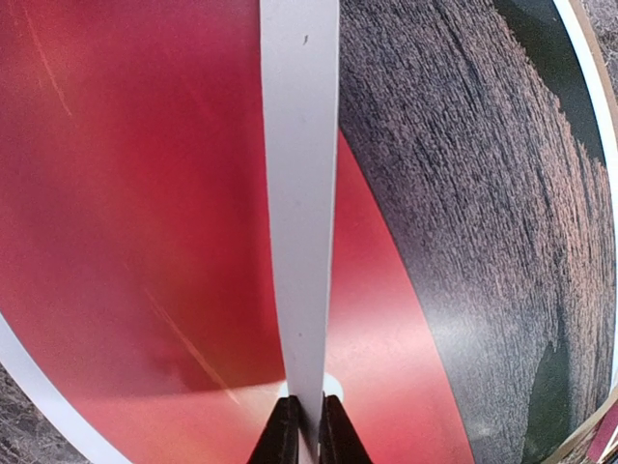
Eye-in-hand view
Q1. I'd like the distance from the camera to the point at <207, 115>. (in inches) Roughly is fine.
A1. 3 in.

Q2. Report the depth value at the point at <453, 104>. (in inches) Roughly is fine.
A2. 4 in.

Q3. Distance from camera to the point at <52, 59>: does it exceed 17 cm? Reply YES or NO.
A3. NO.

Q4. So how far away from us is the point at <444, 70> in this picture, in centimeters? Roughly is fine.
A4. 10 cm.

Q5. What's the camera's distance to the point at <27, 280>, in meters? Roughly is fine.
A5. 0.08 m.

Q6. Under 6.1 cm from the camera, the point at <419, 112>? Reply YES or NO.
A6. NO.

